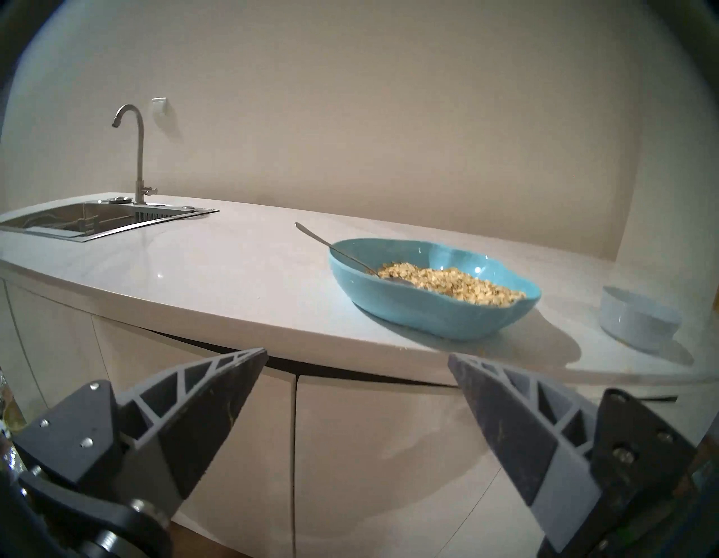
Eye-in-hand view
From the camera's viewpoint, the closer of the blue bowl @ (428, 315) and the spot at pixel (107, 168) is the blue bowl @ (428, 315).
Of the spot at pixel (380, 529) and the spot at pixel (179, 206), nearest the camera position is the spot at pixel (380, 529).
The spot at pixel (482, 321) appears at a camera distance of 8.7 inches.
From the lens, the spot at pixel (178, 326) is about 9.6 inches away.
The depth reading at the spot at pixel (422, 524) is 11.7 inches.
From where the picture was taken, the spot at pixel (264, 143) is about 42.2 inches away.
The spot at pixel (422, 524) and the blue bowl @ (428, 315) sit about 11.3 inches from each other.
